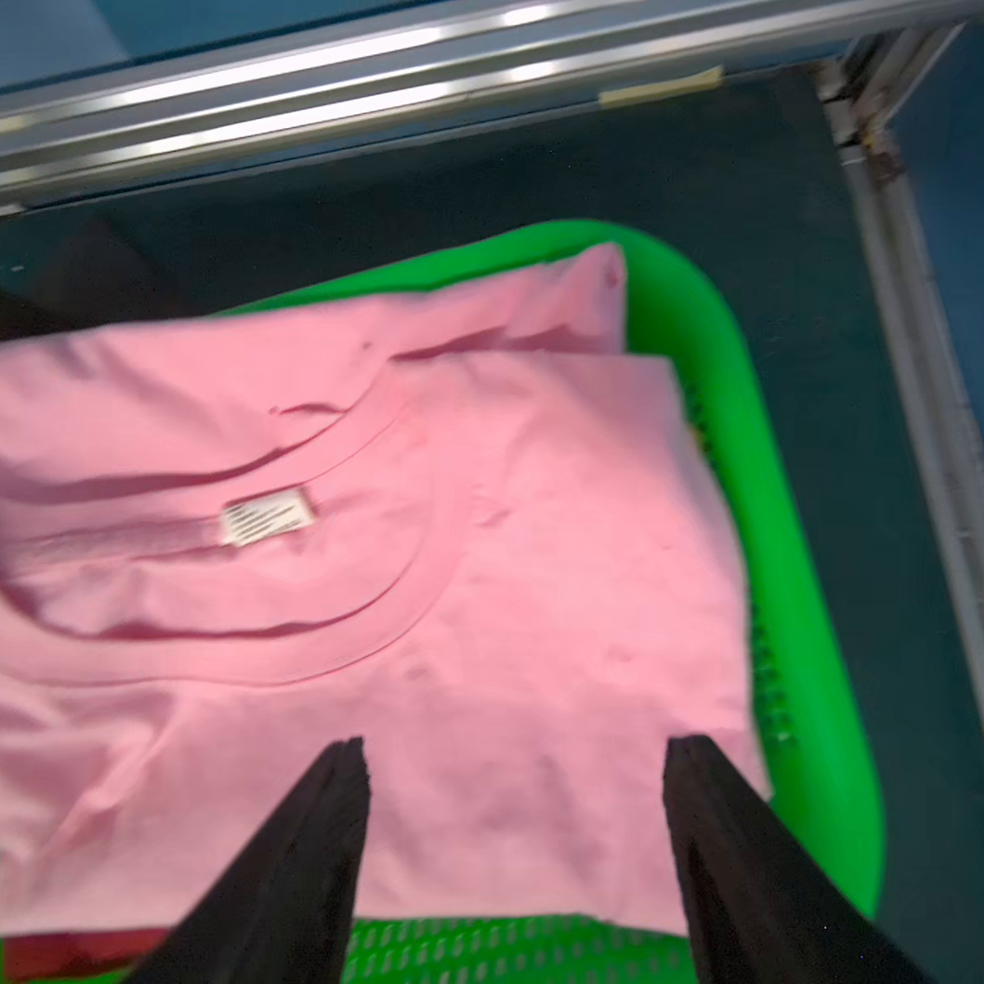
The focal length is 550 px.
Question: from the fingertips, is the label located at column 273, row 514 under 100 millimeters away
Return a boolean.
Answer: false

